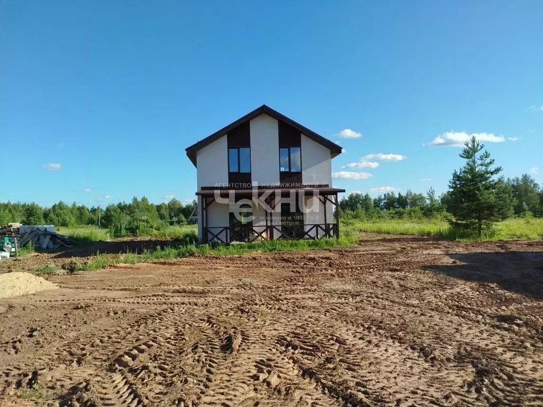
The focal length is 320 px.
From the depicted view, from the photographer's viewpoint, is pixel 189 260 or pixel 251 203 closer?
pixel 189 260

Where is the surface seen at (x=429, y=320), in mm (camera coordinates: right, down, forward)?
(2746, 2044, 5527)

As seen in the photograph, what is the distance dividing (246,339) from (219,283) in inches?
165

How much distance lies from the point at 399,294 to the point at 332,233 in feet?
34.5

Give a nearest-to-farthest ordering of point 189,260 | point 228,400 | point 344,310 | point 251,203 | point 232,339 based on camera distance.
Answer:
point 228,400
point 232,339
point 344,310
point 189,260
point 251,203

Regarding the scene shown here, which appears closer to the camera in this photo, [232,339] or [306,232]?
[232,339]

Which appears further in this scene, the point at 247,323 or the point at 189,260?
the point at 189,260

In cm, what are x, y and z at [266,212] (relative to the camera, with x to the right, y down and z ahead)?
(-28, 52, 1762)

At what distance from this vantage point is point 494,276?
8.98 metres

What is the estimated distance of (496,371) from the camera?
3.74 metres

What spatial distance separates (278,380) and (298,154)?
50.7 ft

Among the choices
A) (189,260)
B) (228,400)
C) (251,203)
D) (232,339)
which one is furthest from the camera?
(251,203)

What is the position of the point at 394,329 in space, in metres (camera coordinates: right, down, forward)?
(2.00, 2.05, 5.16)

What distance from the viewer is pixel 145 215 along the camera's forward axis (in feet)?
106

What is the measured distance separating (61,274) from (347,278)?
9.56 meters

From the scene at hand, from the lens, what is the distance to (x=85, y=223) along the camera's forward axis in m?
47.5

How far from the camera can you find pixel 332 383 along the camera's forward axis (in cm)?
357

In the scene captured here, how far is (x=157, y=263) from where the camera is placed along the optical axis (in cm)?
1260

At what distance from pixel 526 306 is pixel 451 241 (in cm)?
1259

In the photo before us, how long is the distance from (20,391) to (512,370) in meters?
5.66

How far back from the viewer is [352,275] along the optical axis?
952cm

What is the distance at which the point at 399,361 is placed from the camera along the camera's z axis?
13.4 ft

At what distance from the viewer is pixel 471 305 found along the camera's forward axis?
20.9ft
